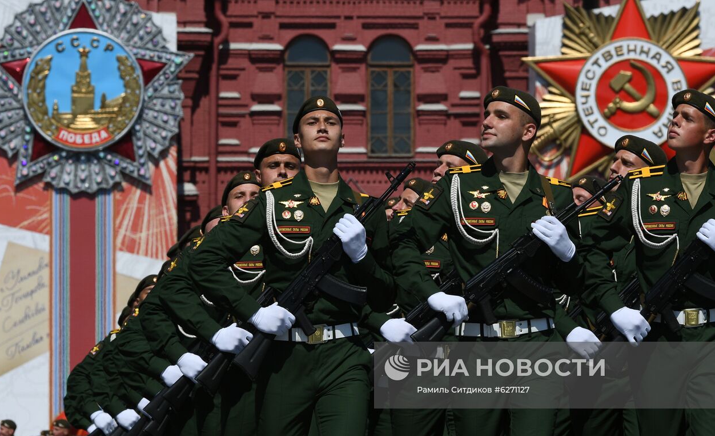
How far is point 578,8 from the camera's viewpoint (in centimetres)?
4727

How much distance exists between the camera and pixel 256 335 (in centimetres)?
1600

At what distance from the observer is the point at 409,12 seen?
5047cm

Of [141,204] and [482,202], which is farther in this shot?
[141,204]

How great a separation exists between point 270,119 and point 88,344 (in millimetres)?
5026

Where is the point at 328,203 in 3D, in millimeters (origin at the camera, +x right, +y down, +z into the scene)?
(-166, -84, 16673)

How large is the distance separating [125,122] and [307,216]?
32004 millimetres

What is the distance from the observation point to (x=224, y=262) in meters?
16.6

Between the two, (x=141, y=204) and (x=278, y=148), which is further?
(x=141, y=204)

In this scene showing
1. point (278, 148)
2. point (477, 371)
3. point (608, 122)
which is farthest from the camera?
point (608, 122)

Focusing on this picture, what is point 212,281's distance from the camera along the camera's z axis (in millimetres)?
16535

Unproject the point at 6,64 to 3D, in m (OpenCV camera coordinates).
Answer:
(-5.69, -2.49, 47.94)

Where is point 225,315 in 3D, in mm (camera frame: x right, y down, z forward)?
(-918, 677, 20613)

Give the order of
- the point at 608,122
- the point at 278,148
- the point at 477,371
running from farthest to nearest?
the point at 608,122
the point at 278,148
the point at 477,371

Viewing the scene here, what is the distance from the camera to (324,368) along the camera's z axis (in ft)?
51.5

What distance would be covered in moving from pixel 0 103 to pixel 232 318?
28.4 m

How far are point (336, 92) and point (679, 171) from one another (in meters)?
32.6

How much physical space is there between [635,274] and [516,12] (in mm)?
31234

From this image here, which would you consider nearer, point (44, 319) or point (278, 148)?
point (278, 148)

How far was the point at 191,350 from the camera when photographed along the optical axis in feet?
69.1

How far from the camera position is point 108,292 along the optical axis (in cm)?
4840

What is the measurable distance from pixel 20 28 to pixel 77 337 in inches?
201

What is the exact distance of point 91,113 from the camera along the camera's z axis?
48.2 metres
